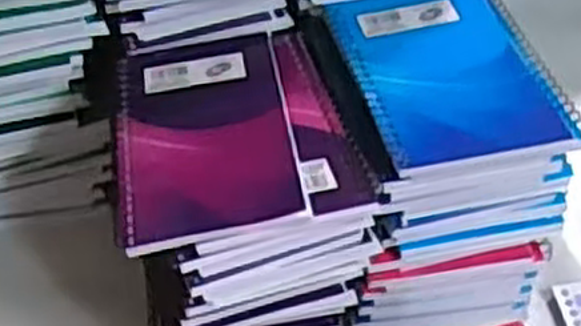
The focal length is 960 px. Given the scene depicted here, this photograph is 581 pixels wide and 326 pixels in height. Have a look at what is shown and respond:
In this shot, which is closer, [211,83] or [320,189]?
[320,189]

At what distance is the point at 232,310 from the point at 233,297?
0.010 meters

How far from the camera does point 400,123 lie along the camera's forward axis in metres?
0.445

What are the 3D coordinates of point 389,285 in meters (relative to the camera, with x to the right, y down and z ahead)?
(0.048, 0.060, 0.479)

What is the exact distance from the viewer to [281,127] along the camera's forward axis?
44.6 centimetres

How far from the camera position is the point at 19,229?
0.563 meters

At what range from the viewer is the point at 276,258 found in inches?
16.50

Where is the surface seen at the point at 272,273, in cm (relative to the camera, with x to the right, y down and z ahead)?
(-0.8, 4.8, 42.2)

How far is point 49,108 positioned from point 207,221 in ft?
0.525

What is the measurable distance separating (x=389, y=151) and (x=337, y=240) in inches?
1.83

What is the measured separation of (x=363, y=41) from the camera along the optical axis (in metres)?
0.492

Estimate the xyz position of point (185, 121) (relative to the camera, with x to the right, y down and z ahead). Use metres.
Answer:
(-0.050, -0.020, 0.456)

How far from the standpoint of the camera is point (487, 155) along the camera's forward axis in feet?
1.436

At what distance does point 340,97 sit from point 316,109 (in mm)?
20

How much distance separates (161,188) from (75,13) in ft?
0.396

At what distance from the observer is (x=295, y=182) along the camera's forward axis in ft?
1.362

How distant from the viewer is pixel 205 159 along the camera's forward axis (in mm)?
435

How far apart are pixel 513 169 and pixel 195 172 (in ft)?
0.474

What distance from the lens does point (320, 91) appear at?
0.477 meters
